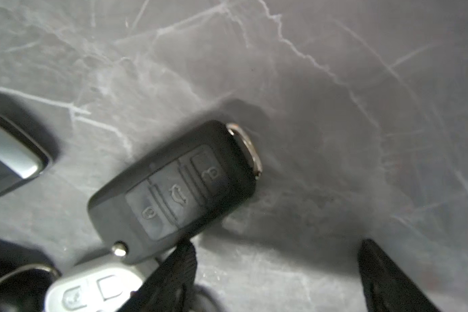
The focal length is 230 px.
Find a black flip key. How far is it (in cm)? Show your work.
Pixel: (193, 180)
Endpoints: (102, 238), (252, 144)
Apparent size = √((252 − 102)² + (238 − 144)²) = 177 px
Physical size ≈ 6.7 cm
Depth = focal length × physical size ÷ apparent size = 230 × 6.7 ÷ 177 = 8.7 cm
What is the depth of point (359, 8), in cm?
8.2
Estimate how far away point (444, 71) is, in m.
0.083
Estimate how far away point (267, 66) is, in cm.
8.8
